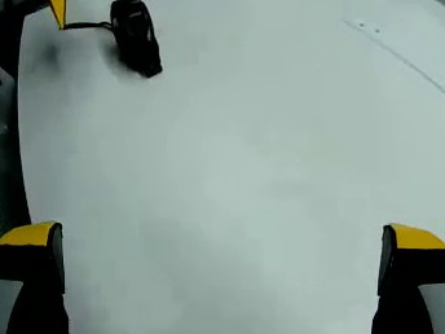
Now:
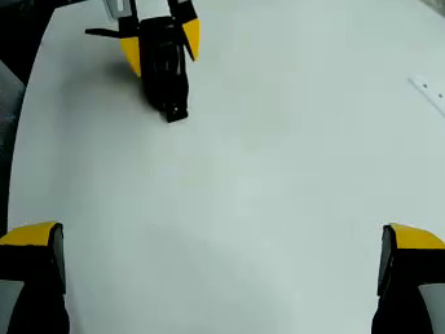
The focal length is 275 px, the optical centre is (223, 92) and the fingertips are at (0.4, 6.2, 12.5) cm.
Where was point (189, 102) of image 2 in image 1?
[161, 62]
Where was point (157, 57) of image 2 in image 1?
[129, 26]
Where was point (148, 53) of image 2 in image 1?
[121, 24]
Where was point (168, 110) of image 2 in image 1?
[145, 69]
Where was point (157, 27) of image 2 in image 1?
[125, 3]
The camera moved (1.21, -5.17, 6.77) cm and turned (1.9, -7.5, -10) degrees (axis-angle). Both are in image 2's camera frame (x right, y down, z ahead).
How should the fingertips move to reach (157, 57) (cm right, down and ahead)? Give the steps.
In image 1: (129, 26)
Lens distortion: too large to triangulate
Depth by eye ≈ 27.3 cm
Right of the camera ≈ -6.8 cm
Down from the camera ≈ -3.6 cm
From the fingertips = (right, down, depth) - fingertips = (-6.8, -3.6, 27.3) - (0.4, 6.2, 12.5) = (-7.2, -9.8, 14.8) cm
Would the fingertips close on that exact spot? no
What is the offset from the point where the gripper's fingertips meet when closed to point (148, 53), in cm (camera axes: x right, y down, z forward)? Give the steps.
In image 1: (121, 24)
Lens distortion: too large to triangulate
Depth by eye ≈ 27.4 cm
Right of the camera ≈ -7.8 cm
Down from the camera ≈ -4.0 cm
From the fingertips = (right, down, depth) - fingertips = (-7.8, -4.0, 27.4) - (0.4, 6.2, 12.5) = (-8.2, -10.2, 14.9) cm
Would the fingertips close on that exact spot? no
